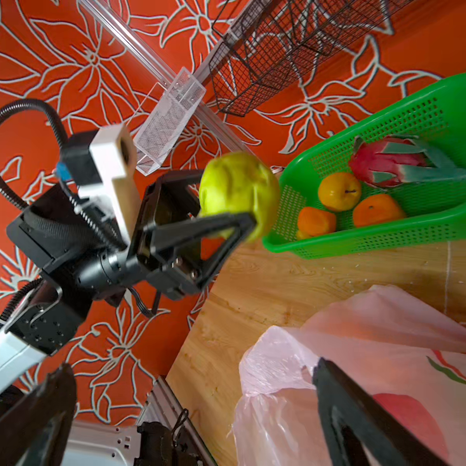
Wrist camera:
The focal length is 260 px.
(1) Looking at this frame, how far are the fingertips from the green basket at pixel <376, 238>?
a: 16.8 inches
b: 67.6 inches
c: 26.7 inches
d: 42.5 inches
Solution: a
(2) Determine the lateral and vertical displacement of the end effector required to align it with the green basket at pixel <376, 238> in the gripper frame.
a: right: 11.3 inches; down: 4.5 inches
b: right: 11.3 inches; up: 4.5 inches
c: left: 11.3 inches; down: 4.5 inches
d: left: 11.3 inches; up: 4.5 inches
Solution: a
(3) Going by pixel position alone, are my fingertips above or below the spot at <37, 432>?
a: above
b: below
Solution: a
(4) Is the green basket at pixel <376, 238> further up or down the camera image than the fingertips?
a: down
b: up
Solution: b
